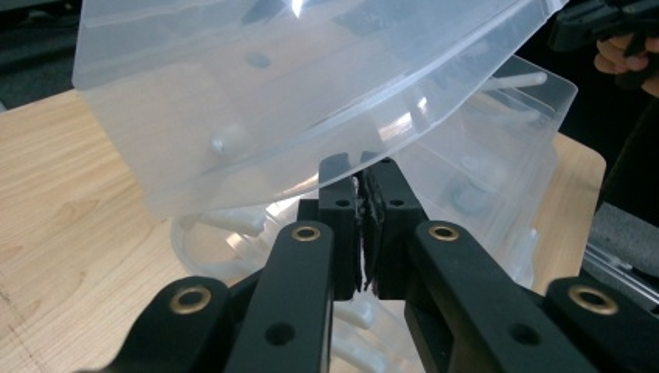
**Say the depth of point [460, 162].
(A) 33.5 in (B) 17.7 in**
B

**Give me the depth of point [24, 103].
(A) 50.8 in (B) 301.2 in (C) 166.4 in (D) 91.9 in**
A

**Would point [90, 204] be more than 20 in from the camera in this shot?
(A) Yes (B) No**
B

